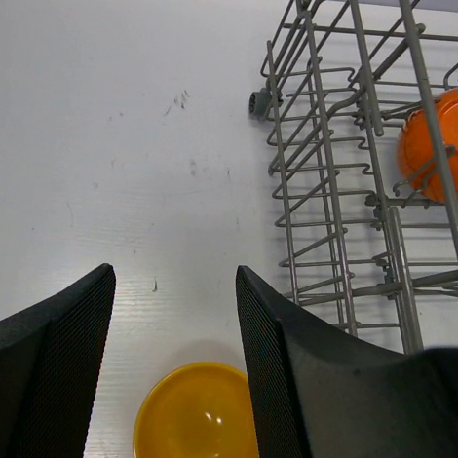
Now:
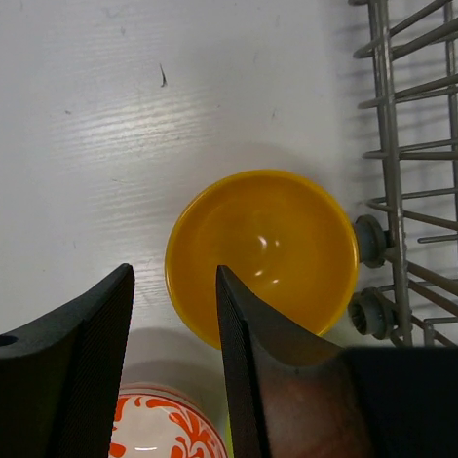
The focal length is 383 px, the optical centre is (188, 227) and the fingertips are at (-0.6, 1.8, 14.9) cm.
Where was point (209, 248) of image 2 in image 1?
[168, 418]
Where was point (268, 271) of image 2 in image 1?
[213, 446]
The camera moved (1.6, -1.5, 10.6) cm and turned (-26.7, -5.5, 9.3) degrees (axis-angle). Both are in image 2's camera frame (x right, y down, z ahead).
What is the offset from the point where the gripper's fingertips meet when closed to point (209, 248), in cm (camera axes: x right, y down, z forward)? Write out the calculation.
Match in image 1: (168, 418)
Lens distortion: small, but the parallax is too slight for a reliable depth
Estimated depth: about 25.6 cm
Right of the camera = (x - centre x) * depth / focal length = (209 - 188) * 25.6 / 383 = 1.4 cm
Down from the camera = (y - centre y) * depth / focal length = (248 - 227) * 25.6 / 383 = 1.4 cm
From the fingertips = (right, down, depth) - fingertips = (1.4, 1.4, 25.6) - (-0.6, 1.8, 14.9) = (2.0, -0.4, 10.7) cm
Between the fingers? no
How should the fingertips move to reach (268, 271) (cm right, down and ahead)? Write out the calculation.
Match in image 1: (213, 446)
Lens distortion: small, but the parallax is too slight for a reliable depth
Estimated depth: about 26.2 cm
Right of the camera = (x - centre x) * depth / focal length = (268 - 188) * 26.2 / 383 = 5.5 cm
Down from the camera = (y - centre y) * depth / focal length = (271 - 227) * 26.2 / 383 = 3.0 cm
From the fingertips = (right, down, depth) - fingertips = (5.5, 3.0, 26.2) - (-0.6, 1.8, 14.9) = (6.1, 1.2, 11.3) cm
Between the fingers? no
